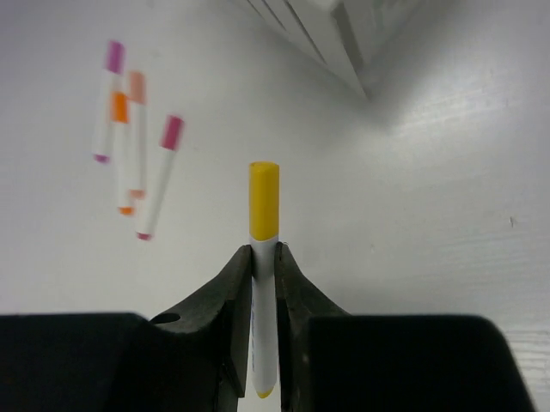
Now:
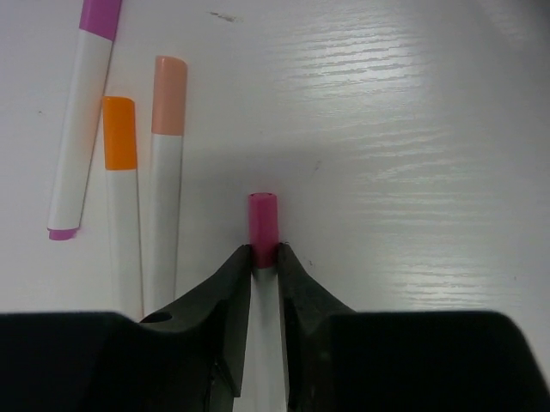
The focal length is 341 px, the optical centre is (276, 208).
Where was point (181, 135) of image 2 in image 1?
[142, 105]
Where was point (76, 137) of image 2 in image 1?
[105, 117]
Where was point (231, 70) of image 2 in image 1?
[158, 74]
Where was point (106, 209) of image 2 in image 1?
[117, 148]
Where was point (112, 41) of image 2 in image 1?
[117, 75]
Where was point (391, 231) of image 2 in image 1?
[225, 124]
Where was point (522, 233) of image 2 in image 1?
[280, 109]
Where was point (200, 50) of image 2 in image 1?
[147, 70]
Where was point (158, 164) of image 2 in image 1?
[134, 119]
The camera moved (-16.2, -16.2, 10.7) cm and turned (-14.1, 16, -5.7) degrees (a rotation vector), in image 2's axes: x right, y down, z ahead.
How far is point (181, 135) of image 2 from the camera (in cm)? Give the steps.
In image 1: (142, 105)
Lens distortion: small
Corrected for the turn = (142, 105) rotated by (14.1, -16, 5.7) degrees = (5, -51)
Parallax in y = -51 - 135 = -186 px
Pixels from centre = -51 - 208 = -259 px
Depth = (focal length · move down - pixels from centre · move ahead) / parallax = (341 · (-16.2) - (-259) · 10.7) / (-186) = (-5524.2 - (-2771.3)) / (-186) = -2752.9 / (-186) = 14.8 cm
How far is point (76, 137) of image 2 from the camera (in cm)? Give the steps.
In image 1: (105, 117)
Lens distortion: small
Corrected for the turn = (105, 117) rotated by (14.1, -16, 5.7) degrees = (-54, -46)
Parallax in y = -46 - 137 = -183 px
Pixels from centre = -46 - 208 = -254 px
Depth = (focal length · move down - pixels from centre · move ahead) / parallax = (341 · (-16.2) - (-254) · 10.7) / (-183) = (-5524.2 - (-2717.8)) / (-183) = -2806.4 / (-183) = 15.3 cm
